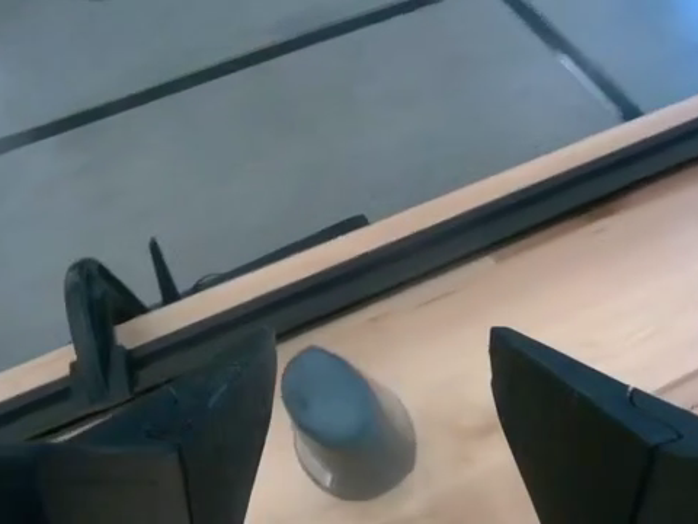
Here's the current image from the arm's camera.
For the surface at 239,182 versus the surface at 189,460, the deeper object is the surface at 239,182.
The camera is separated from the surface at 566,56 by 1.7 m.
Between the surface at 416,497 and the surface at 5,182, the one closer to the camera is the surface at 416,497.
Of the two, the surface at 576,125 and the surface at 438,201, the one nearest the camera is the surface at 438,201.
